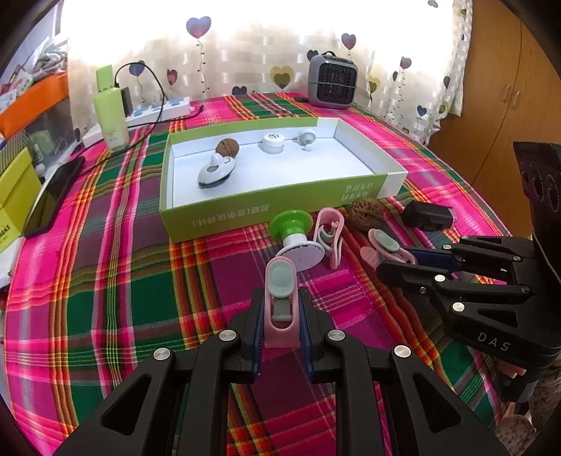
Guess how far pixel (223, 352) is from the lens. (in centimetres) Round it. 7 centimetres
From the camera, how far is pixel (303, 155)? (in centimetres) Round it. 26 centimetres
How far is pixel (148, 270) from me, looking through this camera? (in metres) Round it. 0.14 metres
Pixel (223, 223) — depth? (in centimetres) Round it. 16 centimetres
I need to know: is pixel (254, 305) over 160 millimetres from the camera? no
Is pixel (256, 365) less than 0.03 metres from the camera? no
